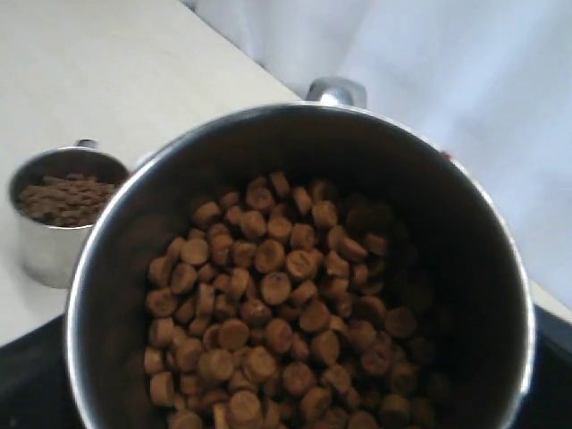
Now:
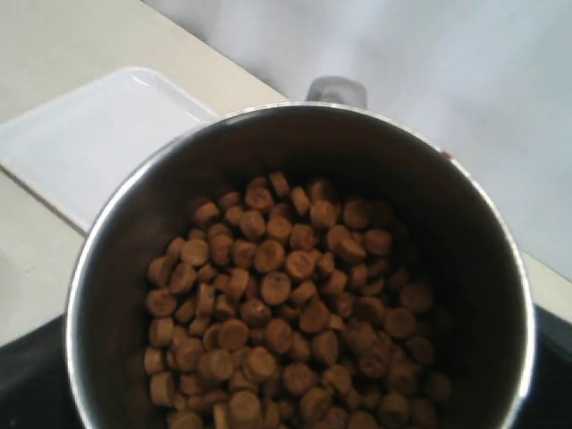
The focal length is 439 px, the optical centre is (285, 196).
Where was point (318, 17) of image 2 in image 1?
[417, 92]
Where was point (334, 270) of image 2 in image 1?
moved
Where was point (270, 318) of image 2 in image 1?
on the gripper
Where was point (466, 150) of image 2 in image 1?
[554, 227]
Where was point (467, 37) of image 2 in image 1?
[563, 120]
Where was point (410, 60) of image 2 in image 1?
[503, 136]
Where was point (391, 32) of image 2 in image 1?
[487, 110]
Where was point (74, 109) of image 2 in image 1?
hidden
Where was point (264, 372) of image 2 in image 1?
on the gripper
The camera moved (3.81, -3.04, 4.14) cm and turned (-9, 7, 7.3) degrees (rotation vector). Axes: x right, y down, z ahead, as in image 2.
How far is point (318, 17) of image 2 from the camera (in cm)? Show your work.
Match in image 1: (417, 92)
Lens distortion: small
Corrected for the turn = (417, 92) rotated by (9, -7, -7.3) degrees = (347, 7)
Parallax in x = 347 - 318 = 29 px
Pixels from centre = 347 - 285 = 62 px
Depth = (focal length * move right - pixels from centre * move ahead) / parallax = (439 * 3.81 - 62 * 4.14) / 29 = (1672.59 - 256.68) / 29 = 1415.91 / 29 = 48.8 cm
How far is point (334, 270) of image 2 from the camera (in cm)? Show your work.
Match in image 1: it moved, so can't triangulate
Depth by eye ~ 9.7 cm
